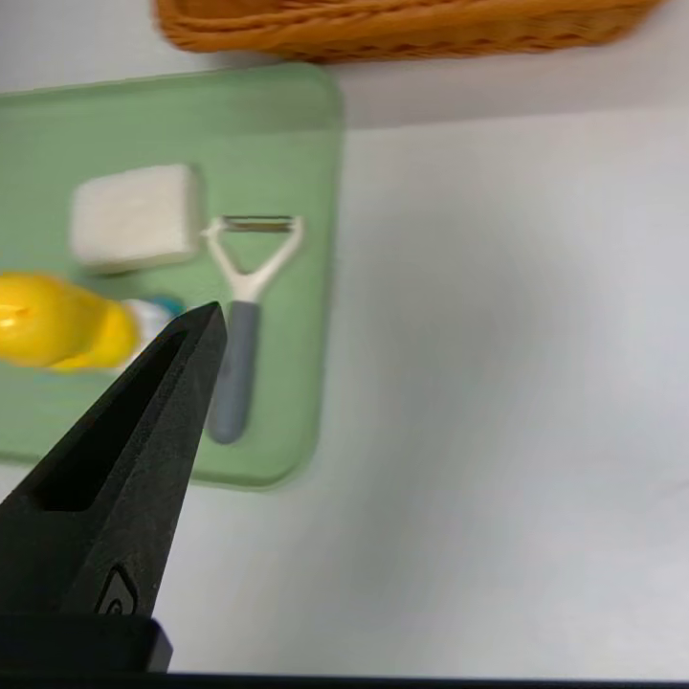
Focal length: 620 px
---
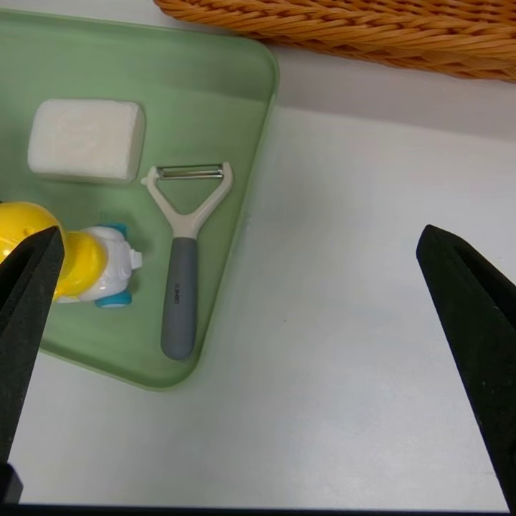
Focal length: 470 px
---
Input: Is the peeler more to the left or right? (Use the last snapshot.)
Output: left
